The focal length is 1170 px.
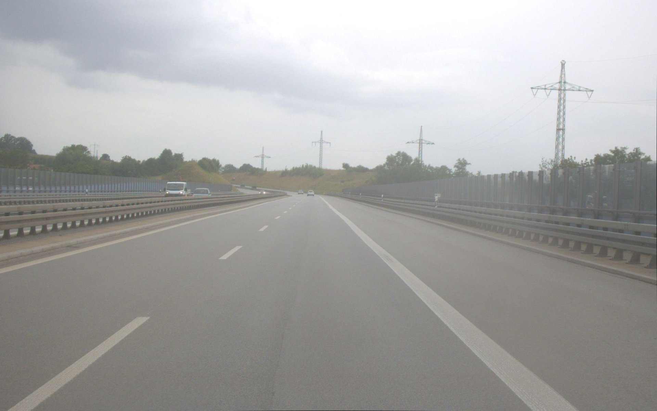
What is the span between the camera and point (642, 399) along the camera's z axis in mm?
8557

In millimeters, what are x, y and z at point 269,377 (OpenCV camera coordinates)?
(-454, 1404, 9394)

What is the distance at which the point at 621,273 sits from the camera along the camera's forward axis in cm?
2153

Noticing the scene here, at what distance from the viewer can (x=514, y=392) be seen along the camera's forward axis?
28.8 feet

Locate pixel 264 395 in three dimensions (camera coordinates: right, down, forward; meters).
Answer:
(-0.45, 1.40, 8.49)

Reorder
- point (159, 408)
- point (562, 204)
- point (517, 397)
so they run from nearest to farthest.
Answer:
point (159, 408), point (517, 397), point (562, 204)

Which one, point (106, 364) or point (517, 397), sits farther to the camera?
point (106, 364)

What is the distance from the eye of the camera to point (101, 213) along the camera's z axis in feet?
123

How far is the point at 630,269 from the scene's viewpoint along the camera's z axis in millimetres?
21630

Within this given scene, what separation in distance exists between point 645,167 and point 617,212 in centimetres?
332

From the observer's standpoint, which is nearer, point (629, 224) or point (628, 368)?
point (628, 368)

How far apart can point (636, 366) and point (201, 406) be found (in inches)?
160

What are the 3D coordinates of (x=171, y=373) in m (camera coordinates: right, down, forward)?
(-1.25, 1.38, 9.47)

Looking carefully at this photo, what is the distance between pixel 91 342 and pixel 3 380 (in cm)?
231

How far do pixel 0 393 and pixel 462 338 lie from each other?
5.13 m

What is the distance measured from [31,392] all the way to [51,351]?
2139mm

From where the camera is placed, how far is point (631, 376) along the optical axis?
9.54m

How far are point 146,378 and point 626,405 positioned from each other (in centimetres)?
370

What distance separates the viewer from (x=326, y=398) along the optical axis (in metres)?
8.47

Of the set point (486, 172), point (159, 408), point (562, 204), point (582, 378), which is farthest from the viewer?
point (486, 172)

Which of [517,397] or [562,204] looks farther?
[562,204]

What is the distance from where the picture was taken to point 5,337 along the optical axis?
1159 cm

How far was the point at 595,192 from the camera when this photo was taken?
33901 mm
